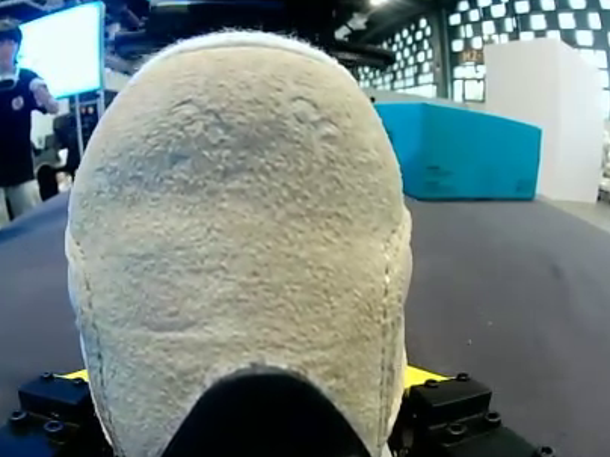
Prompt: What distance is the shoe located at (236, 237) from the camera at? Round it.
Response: It's 2 inches away.

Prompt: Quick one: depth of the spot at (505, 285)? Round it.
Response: I'd estimate 8 inches.

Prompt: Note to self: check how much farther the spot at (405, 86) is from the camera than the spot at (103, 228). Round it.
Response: Around 242 inches deeper.

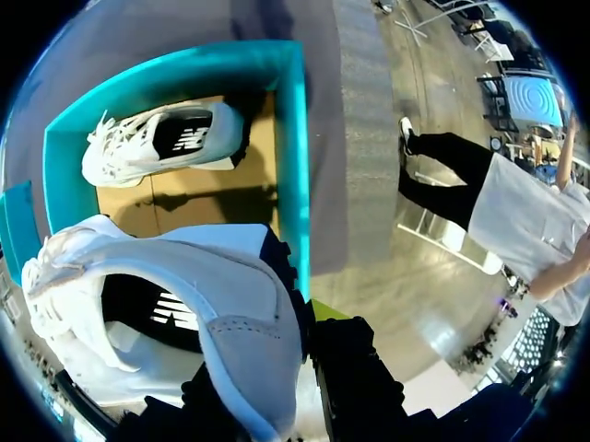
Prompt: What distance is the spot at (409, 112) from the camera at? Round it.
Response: It's 43 inches away.

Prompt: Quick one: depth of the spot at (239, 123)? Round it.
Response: I'd estimate 7 inches.

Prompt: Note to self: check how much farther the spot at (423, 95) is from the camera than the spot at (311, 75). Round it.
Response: Around 32 inches deeper.

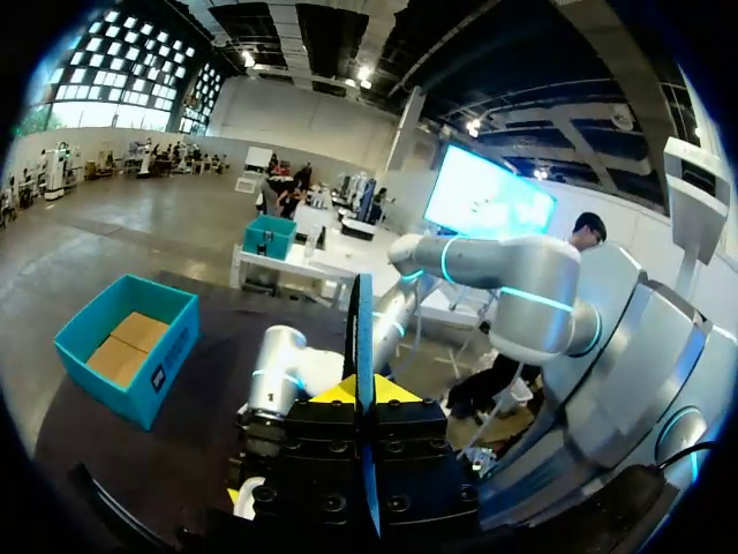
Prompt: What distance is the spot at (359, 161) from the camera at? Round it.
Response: It's 249 inches away.

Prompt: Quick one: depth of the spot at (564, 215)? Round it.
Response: I'd estimate 80 inches.

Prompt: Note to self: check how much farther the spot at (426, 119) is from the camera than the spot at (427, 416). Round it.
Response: Around 226 inches deeper.

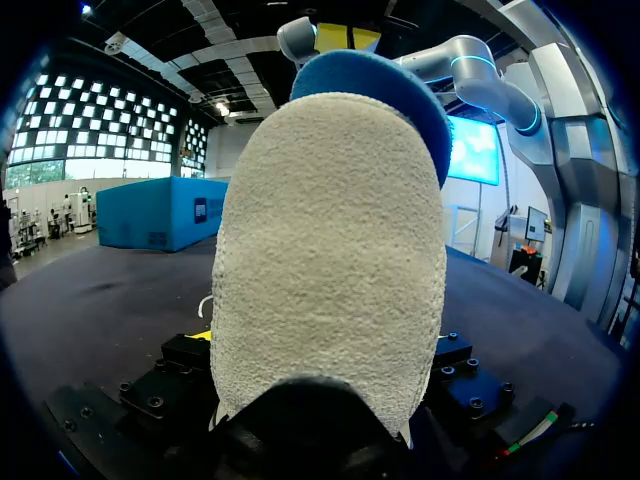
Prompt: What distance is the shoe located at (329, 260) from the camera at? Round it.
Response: It's 2 inches away.

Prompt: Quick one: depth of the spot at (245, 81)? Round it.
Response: I'd estimate 145 inches.

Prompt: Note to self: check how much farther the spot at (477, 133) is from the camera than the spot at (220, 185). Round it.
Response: Around 34 inches deeper.

